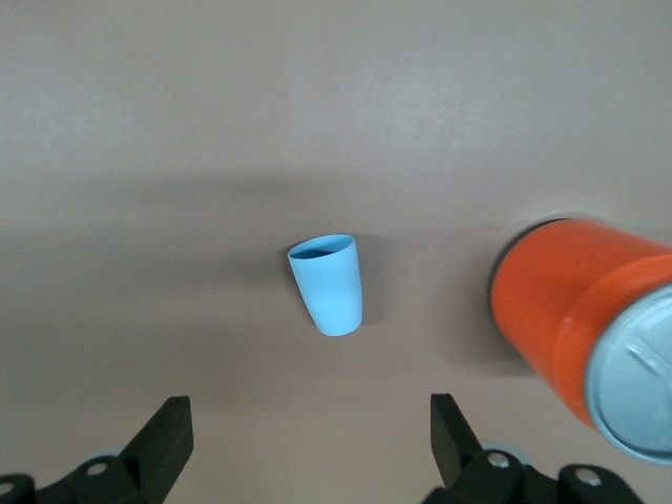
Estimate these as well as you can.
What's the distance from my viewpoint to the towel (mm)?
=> Towel not found.
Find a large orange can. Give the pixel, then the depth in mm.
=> (566, 316), 346 mm
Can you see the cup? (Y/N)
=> Y.
